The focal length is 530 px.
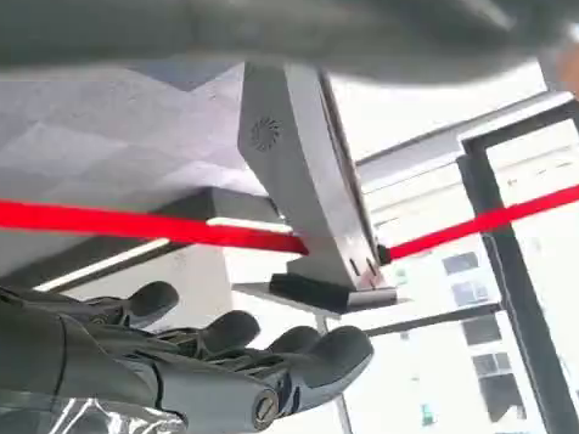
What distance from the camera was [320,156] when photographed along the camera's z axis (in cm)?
147.4

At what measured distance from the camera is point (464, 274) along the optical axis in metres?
3.714

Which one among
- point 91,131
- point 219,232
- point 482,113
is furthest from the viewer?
point 482,113

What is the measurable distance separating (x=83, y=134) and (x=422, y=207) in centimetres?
260.8

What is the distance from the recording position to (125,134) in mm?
2433

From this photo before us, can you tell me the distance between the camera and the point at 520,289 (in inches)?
132.01

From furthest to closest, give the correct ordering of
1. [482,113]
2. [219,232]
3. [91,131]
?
[482,113] → [91,131] → [219,232]

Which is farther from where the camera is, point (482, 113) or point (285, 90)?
point (482, 113)

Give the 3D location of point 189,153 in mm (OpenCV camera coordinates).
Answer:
(-557, -349, 2853)

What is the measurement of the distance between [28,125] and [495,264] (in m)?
2.822

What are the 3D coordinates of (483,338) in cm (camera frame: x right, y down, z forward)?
(126.1, 79.7, 362.1)

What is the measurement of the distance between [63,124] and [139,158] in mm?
575

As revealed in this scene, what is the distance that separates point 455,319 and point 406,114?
1479 mm

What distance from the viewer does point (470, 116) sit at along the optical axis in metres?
3.329

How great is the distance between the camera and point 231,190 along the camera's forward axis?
3627 millimetres

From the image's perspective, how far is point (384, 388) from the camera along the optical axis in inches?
153.59

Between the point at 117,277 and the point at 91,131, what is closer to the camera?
the point at 91,131

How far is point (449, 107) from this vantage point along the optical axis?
3104 millimetres

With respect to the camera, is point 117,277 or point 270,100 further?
point 117,277

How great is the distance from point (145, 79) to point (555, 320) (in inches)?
111.00

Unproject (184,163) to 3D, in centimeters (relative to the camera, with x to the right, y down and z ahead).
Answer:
(-60.8, -30.8, 296.9)

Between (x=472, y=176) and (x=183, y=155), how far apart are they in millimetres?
1960

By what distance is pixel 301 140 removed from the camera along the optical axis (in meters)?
1.409
